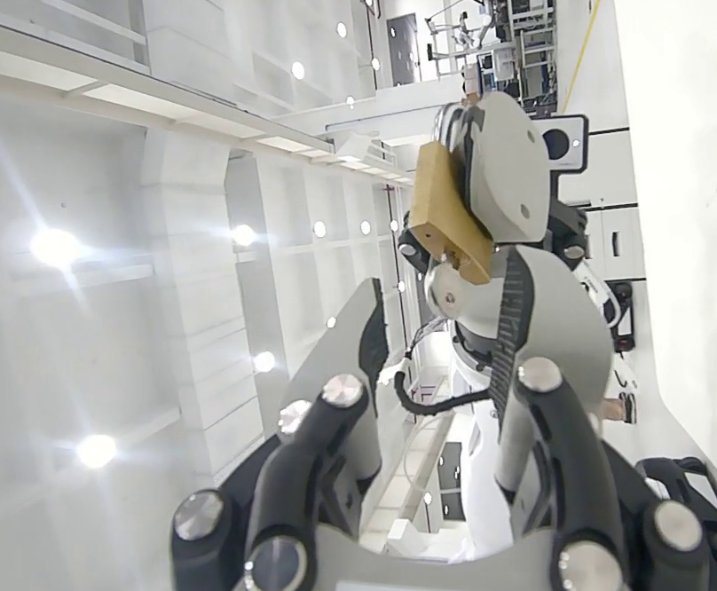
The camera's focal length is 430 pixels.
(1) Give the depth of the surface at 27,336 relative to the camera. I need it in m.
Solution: 3.20 metres
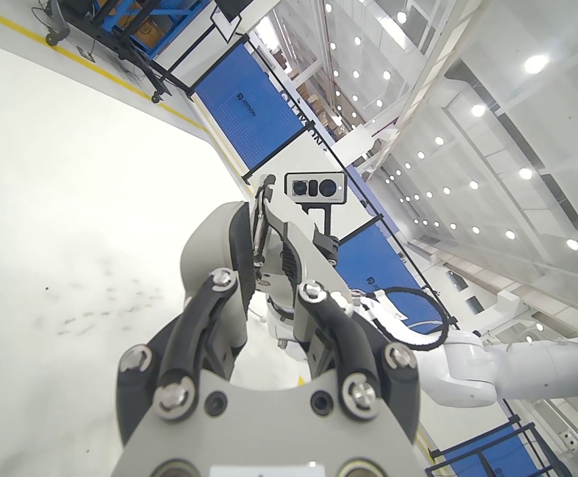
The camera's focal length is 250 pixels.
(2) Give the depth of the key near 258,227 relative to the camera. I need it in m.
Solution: 0.16 metres
